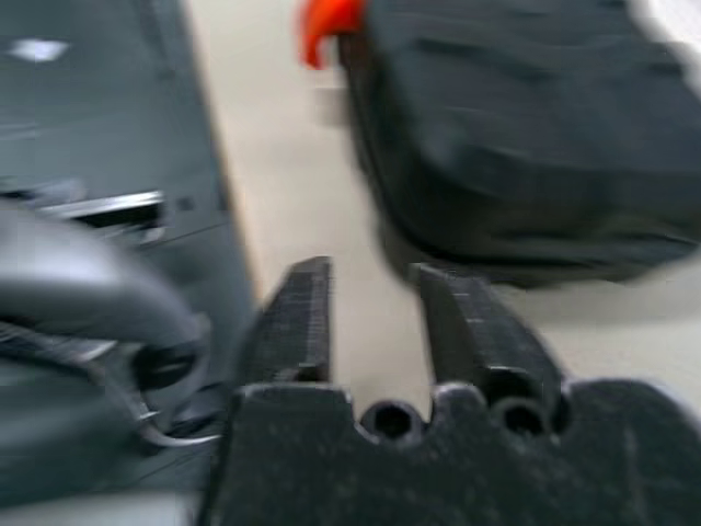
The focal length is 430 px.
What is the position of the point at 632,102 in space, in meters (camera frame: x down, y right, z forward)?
(-0.057, 0.105, 0.158)

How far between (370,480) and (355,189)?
15.3 centimetres

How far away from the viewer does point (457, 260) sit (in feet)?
0.53

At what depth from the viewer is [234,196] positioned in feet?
0.61

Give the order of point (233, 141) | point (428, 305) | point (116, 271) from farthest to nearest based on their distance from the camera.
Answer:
point (116, 271), point (233, 141), point (428, 305)

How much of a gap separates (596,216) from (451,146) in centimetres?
5.4

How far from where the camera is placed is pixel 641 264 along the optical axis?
0.16 meters

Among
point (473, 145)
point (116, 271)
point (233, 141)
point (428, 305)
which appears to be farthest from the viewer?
point (116, 271)

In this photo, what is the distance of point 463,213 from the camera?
0.448 feet

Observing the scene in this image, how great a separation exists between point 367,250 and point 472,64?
0.261 ft

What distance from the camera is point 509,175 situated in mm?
131

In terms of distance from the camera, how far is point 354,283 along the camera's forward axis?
17.2cm

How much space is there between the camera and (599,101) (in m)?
0.15

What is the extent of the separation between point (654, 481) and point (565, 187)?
10.0 centimetres

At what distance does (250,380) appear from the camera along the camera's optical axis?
0.245ft

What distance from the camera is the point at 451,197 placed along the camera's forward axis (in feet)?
0.44

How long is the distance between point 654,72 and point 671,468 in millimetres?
175

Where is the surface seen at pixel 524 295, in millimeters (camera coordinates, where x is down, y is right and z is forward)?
(15, 74, 178)

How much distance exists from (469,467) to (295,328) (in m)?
0.04

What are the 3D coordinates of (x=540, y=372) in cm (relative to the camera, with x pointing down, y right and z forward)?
(2.0, 3.4, 7.5)

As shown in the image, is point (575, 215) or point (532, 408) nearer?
point (532, 408)

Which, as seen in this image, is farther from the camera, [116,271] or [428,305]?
[116,271]

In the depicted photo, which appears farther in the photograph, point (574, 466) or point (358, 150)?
point (358, 150)
